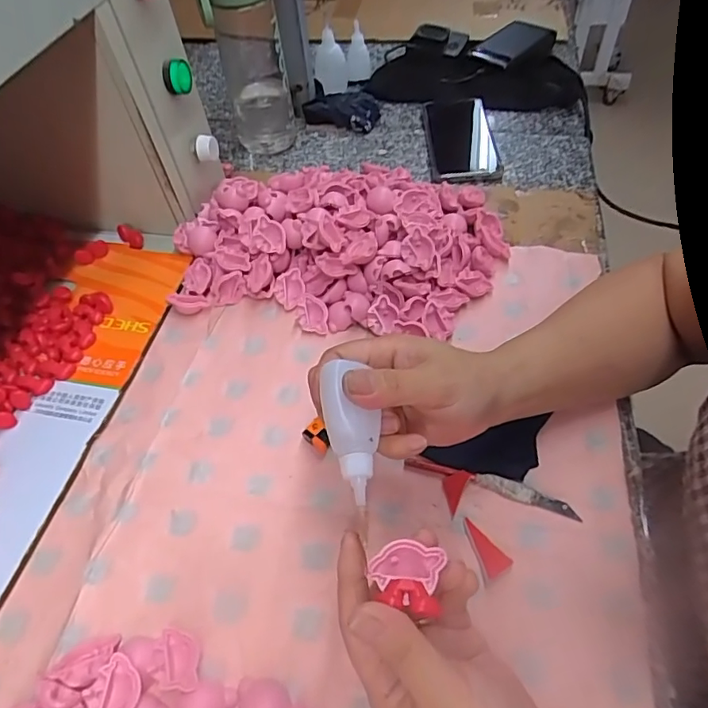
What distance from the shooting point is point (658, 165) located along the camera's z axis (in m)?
1.863

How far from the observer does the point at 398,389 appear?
272 millimetres

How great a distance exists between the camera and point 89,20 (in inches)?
13.87

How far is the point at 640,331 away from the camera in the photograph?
367 millimetres

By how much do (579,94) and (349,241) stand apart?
42.0cm

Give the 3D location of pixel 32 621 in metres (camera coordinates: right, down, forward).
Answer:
(-0.204, 0.170, 0.330)

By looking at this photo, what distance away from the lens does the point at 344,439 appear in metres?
0.267

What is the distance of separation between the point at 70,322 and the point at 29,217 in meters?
0.158

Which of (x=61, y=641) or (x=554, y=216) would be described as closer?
(x=61, y=641)

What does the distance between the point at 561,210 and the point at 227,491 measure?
0.421 metres

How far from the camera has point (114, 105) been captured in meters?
0.419

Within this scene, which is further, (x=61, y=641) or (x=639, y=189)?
(x=639, y=189)

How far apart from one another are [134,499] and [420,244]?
30.1cm

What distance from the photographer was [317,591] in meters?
0.325

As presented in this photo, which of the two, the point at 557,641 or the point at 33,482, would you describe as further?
the point at 33,482

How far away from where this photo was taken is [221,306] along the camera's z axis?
1.570ft

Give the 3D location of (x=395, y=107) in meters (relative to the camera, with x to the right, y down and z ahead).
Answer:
(0.054, -0.321, 0.677)

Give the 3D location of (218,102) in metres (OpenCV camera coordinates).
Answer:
(-0.185, -0.344, 0.711)

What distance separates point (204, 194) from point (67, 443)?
289 mm

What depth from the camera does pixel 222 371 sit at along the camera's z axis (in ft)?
1.424

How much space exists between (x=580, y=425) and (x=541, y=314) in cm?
11.4

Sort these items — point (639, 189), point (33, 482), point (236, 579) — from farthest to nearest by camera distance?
point (639, 189)
point (33, 482)
point (236, 579)

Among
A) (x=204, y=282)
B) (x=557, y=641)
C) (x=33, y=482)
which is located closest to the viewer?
(x=557, y=641)
